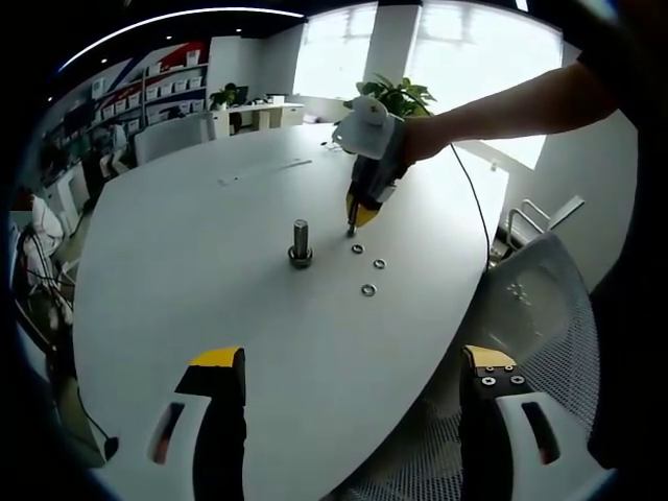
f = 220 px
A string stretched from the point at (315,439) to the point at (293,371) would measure 7.5 centimeters.
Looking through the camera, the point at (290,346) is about 21.7 centimeters away.
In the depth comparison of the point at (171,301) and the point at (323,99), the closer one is the point at (171,301).
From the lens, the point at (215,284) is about 25.7 centimeters away.
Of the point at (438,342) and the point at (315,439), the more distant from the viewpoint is the point at (438,342).
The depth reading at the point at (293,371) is 19.7 centimeters.
